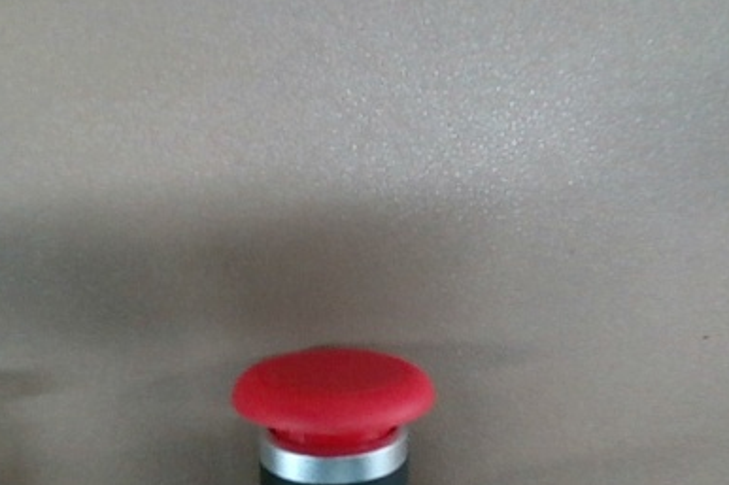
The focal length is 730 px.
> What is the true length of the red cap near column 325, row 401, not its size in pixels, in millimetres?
40 millimetres.
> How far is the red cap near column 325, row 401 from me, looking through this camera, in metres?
0.141 metres.
